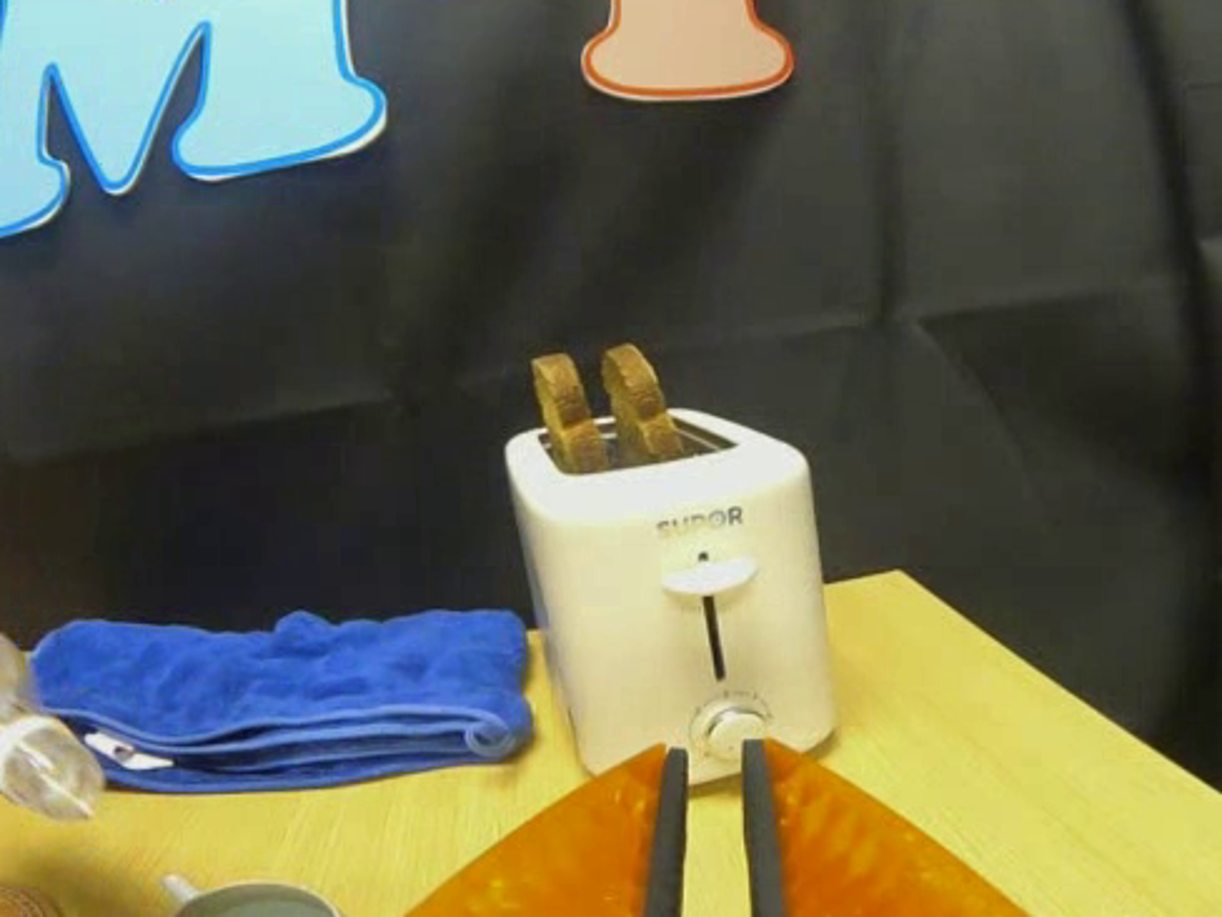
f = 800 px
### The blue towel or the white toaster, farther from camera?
The blue towel

